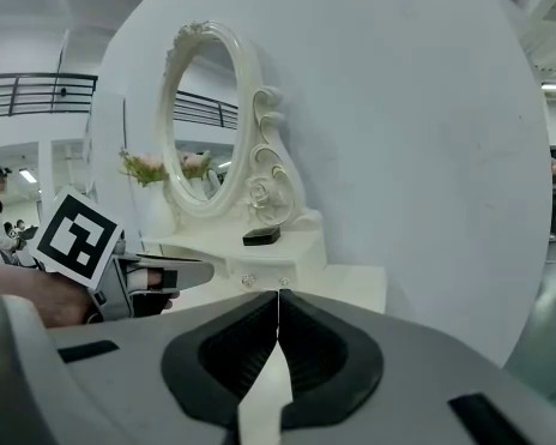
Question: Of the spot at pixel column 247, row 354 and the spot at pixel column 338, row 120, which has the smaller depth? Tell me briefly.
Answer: The spot at pixel column 247, row 354 sits closer.

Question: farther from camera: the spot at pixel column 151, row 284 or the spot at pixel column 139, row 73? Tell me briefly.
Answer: Looks like the spot at pixel column 139, row 73.

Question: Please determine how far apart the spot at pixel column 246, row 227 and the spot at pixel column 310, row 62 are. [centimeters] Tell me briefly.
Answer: Somewhere around 44.0 cm.

